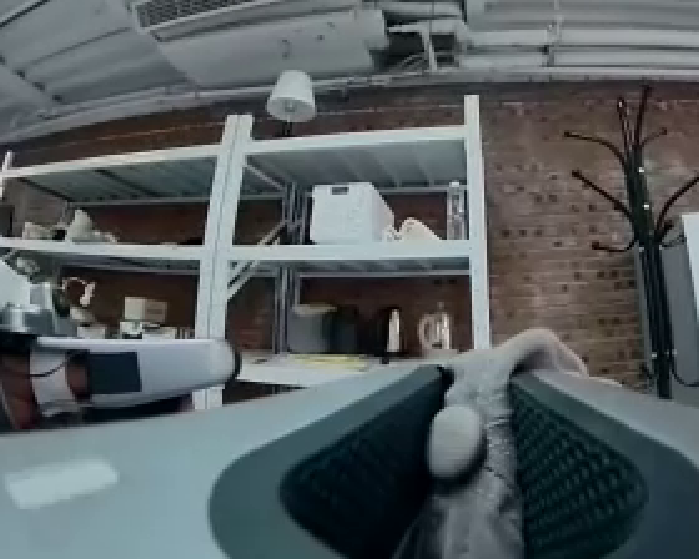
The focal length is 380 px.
### Can you tell how far the coat rack near <642, 238> is from the camera?
a. 0.32 m
b. 0.08 m
c. 0.16 m
d. 0.67 m
d

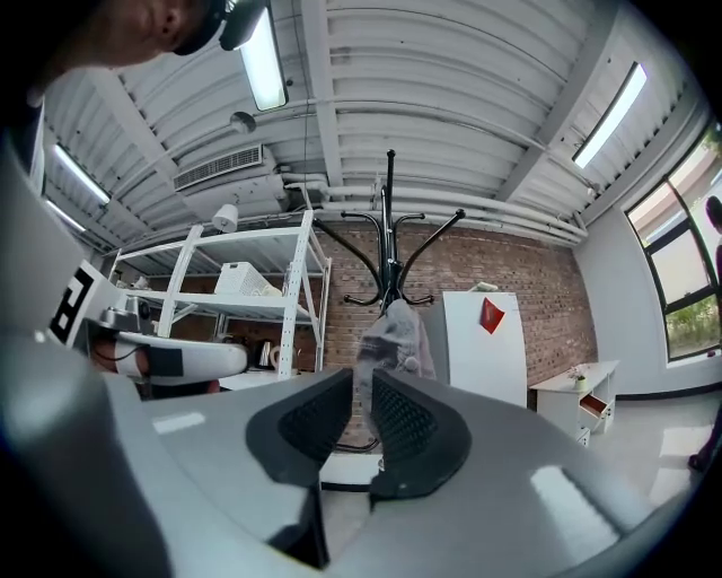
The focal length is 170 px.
### Can you tell how far the spot at pixel <483, 365> is from the camera?
a. 0.33 m
b. 0.71 m
b

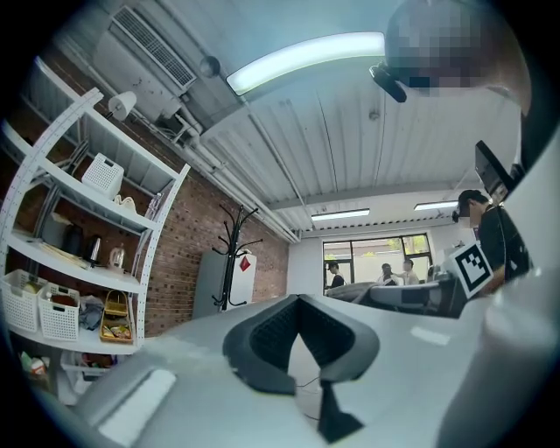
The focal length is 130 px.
### Can you tell how far the brick wall near <188, 255> is from the camera?
a. 1.44 m
b. 2.92 m
a

